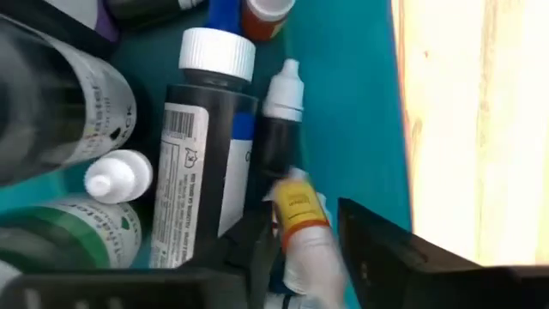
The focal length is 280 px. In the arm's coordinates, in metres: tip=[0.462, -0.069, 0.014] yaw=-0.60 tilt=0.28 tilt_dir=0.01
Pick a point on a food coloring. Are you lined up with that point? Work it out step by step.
Food coloring: pixel (296, 210)
Spot straight below the gripper: (302, 206)
Offset right in the picture ~ -0.006 m
Offset up in the picture ~ 0.003 m
Picture right, in the arm's axes = (cos(yaw), sin(yaw)) = (cos(-0.60), sin(-0.60)) = (0.825, -0.565)
Picture up, in the arm's axes = (-sin(yaw), cos(yaw)) = (0.565, 0.825)
Move = offset right * picture right + offset up * picture up = -0.006 * (0.825, -0.565) + 0.003 * (0.565, 0.825) = (-0.003, 0.006) m
New position = tip + move = (0.462, -0.069) + (-0.003, 0.006) = (0.459, -0.063) m
Length of the move = sqrt((-0.003)**2 + 0.006**2) = 0.007 m
Lined up (within 0.02 m)? 0.007 < 0.02, so yes
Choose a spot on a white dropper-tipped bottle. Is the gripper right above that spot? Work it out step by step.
White dropper-tipped bottle: pixel (118, 175)
Spot straight below the gripper: (302, 206)
Offset right in the picture ~ -0.063 m
Offset up in the picture ~ 0.018 m
Picture right, in the arm's axes = (cos(yaw), sin(yaw)) = (cos(-0.60), sin(-0.60)) = (0.825, -0.565)
Picture up, in the arm's axes = (-sin(yaw), cos(yaw)) = (0.565, 0.825)
Move = offset right * picture right + offset up * picture up = -0.063 * (0.825, -0.565) + 0.018 * (0.565, 0.825) = (-0.042, 0.050) m
New position = tip + move = (0.462, -0.069) + (-0.042, 0.050) = (0.420, -0.019) m
Length of the move = sqrt((-0.042)**2 + 0.050**2) = 0.065 m
Lined up (within 0.02 m)? 0.065 >= 0.02, so no
